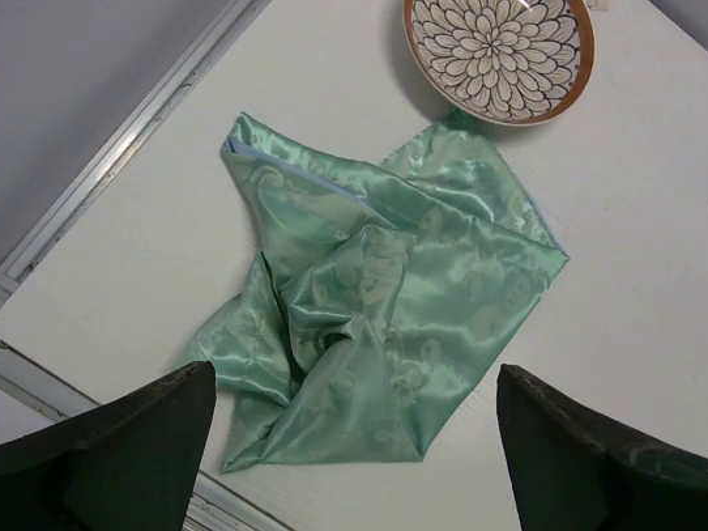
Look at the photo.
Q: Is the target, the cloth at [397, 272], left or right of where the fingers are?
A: Hmm, right.
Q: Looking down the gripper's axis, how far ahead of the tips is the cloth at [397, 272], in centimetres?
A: I'd say 24.5 centimetres.
